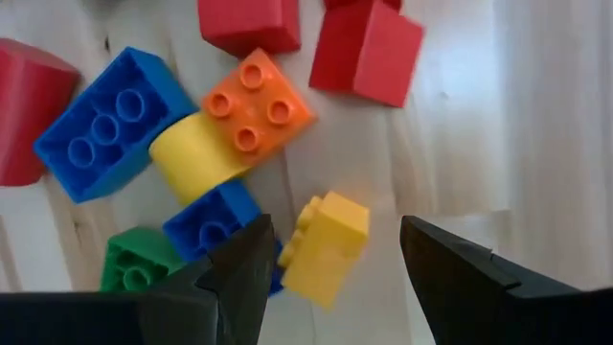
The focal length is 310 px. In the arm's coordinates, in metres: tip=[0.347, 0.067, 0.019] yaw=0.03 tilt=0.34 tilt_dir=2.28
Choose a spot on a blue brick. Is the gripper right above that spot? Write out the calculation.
Blue brick: pixel (215, 222)
Going straight down, the gripper lands at: (340, 227)
Gap right in the image ≈ -0.049 m
Gap up in the image ≈ -0.002 m
Image right, in the arm's axes = (cos(yaw), sin(yaw)) = (cos(0.03), sin(0.03)) = (1.000, 0.030)
Image up, in the arm's axes = (-sin(yaw), cos(yaw)) = (-0.030, 1.000)
Move = gap right × image right + gap up × image up = -0.049 × (1.000, 0.030) + (-0.002) × (-0.030, 1.000) = (-0.049, -0.003) m
New position = tip + move = (0.347, 0.067) + (-0.049, -0.003) = (0.298, 0.064) m
Length of the move = √((-0.049)² + (-0.003)²) = 0.049 m
Lined up (within 0.02 m)? 0.049 ≥ 0.02, so no
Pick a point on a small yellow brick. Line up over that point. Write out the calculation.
Small yellow brick: pixel (326, 246)
Going straight down, the gripper lands at: (340, 227)
Gap right in the image ≈ -0.004 m
Gap up in the image ≈ -0.006 m
Image right, in the arm's axes = (cos(yaw), sin(yaw)) = (cos(0.03), sin(0.03)) = (1.000, 0.030)
Image up, in the arm's axes = (-sin(yaw), cos(yaw)) = (-0.030, 1.000)
Move = gap right × image right + gap up × image up = -0.004 × (1.000, 0.030) + (-0.006) × (-0.030, 1.000) = (-0.004, -0.006) m
New position = tip + move = (0.347, 0.067) + (-0.004, -0.006) = (0.343, 0.061) m
Length of the move = √((-0.004)² + (-0.006)²) = 0.007 m
Lined up before the move (within 0.02 m)? 0.007 < 0.02, so yes
